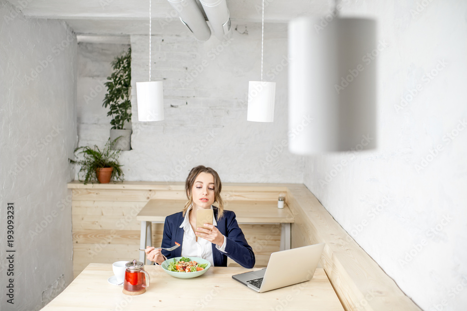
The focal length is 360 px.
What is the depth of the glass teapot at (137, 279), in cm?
153.7
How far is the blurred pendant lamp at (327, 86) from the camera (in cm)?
86.3
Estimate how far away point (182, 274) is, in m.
1.692
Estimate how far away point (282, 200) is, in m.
3.262
